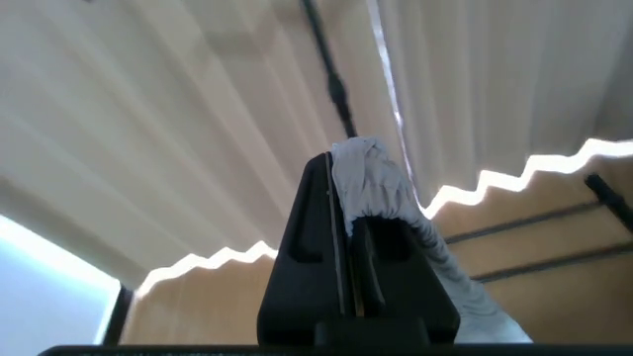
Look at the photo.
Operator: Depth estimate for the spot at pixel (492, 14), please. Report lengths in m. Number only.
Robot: 0.758
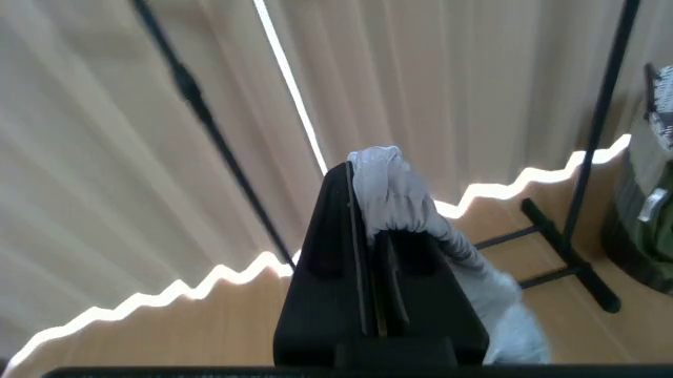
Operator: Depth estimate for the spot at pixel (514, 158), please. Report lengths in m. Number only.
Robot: 1.095
